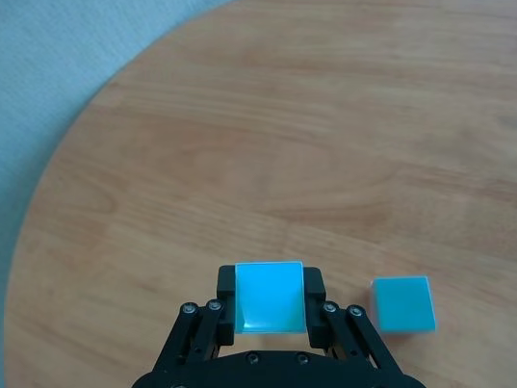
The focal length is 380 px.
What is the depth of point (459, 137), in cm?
31.3
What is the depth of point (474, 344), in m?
0.248
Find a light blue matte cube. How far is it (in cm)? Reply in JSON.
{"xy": [402, 304], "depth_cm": 21.5}
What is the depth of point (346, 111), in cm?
35.1
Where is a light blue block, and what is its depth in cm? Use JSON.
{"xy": [268, 286], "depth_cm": 15.9}
